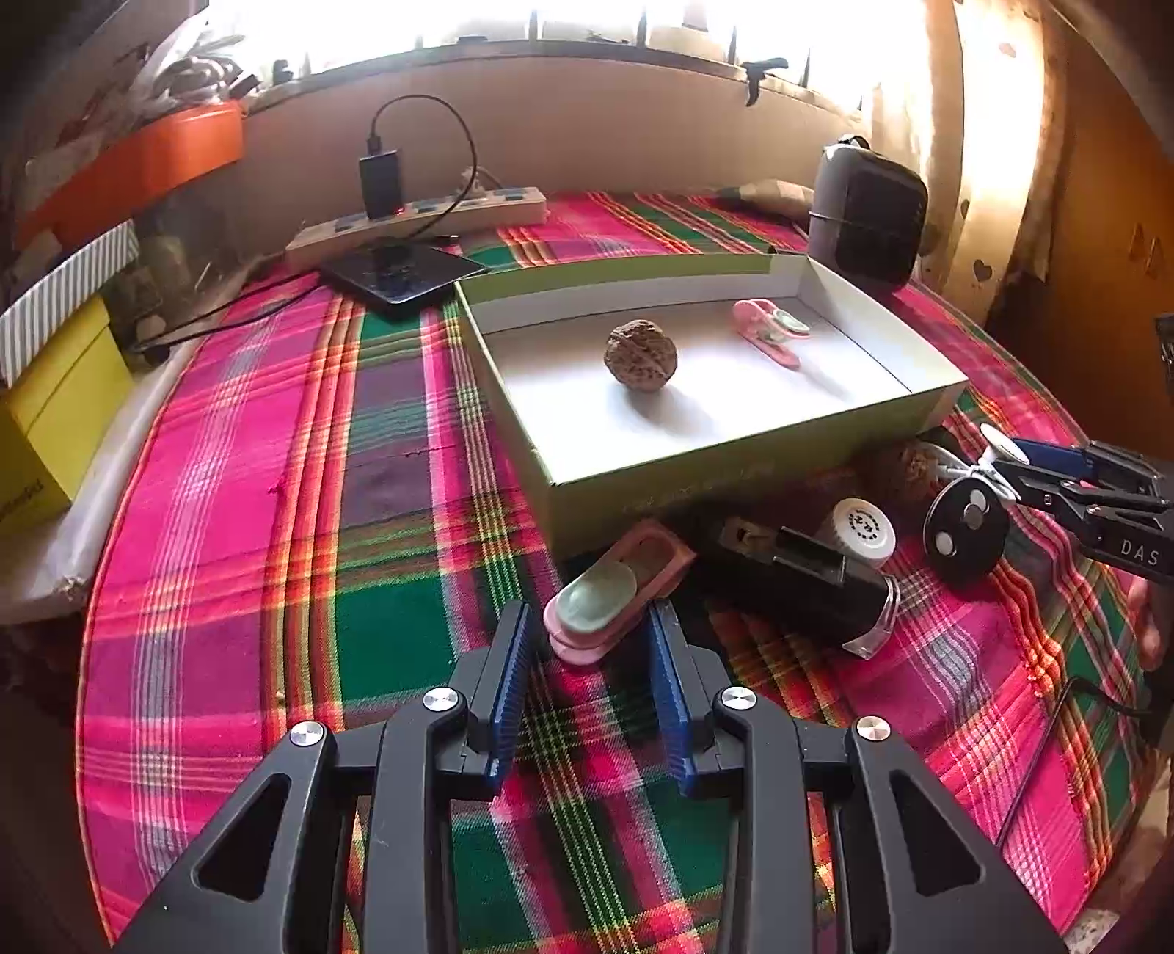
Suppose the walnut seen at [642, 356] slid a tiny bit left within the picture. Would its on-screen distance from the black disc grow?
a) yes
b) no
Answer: a
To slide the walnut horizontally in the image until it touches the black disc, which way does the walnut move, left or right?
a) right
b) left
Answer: a
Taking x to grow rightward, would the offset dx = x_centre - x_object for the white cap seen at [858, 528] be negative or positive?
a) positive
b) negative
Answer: b
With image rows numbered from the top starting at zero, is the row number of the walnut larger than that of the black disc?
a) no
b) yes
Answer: a
